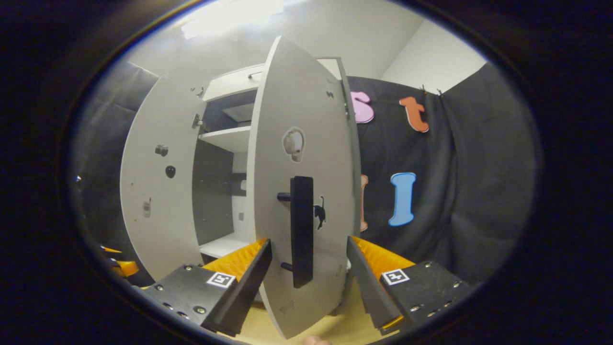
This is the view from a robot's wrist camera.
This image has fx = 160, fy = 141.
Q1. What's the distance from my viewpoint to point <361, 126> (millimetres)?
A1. roughly 710 mm

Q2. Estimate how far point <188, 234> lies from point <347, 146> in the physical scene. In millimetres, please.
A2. roughly 561 mm

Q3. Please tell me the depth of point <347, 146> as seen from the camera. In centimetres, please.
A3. roughly 35 cm

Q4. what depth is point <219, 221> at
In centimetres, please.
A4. roughly 56 cm

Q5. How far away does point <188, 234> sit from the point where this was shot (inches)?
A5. roughly 14 in

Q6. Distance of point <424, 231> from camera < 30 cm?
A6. nope

